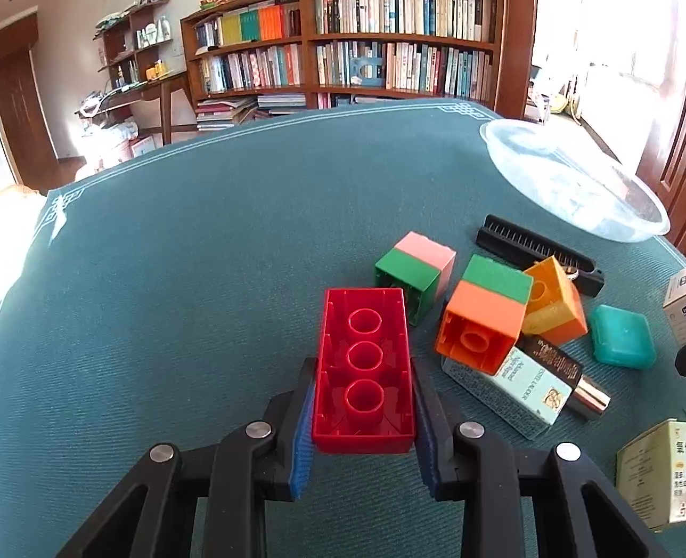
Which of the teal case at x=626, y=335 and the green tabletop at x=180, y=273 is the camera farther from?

green tabletop

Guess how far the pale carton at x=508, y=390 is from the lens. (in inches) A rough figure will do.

5

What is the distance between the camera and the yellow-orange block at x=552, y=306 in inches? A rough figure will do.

6

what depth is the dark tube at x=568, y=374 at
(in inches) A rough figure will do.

5

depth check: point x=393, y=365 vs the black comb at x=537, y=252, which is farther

black comb at x=537, y=252

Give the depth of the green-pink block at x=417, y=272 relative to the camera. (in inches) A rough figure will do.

7

